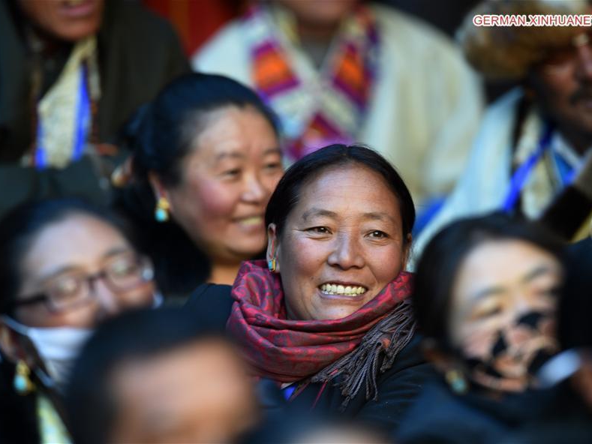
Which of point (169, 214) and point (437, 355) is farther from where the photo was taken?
point (169, 214)

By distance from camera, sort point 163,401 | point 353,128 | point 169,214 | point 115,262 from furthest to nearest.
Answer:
1. point 353,128
2. point 169,214
3. point 115,262
4. point 163,401

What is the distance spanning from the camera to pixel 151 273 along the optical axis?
6814 millimetres

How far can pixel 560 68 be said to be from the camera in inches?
362

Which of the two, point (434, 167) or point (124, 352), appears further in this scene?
point (434, 167)

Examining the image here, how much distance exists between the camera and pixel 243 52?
11.5 m

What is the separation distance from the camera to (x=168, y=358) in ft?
13.9

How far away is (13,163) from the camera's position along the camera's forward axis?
378 inches

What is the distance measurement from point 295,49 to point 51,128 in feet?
7.15

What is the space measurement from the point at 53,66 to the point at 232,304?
138 inches

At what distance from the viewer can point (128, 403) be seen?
4.17 m

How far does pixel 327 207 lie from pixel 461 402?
1.65 metres

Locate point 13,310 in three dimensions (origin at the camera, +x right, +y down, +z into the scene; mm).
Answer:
(-805, 251, 6523)

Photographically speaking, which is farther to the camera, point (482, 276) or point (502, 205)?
point (502, 205)

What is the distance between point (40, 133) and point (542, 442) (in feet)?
18.8

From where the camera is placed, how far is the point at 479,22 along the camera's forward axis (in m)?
9.41

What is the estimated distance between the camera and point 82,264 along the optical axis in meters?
6.54

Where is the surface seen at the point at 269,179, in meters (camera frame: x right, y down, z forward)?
(-0.09, -0.15, 8.03)

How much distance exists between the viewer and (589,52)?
8.83 metres

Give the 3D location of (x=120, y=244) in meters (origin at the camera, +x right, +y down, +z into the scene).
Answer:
(-0.52, 0.07, 6.77)

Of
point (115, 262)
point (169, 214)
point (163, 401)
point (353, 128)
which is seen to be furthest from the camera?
point (353, 128)

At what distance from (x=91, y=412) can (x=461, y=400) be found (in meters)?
0.84

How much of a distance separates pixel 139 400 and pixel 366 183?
2.27 m
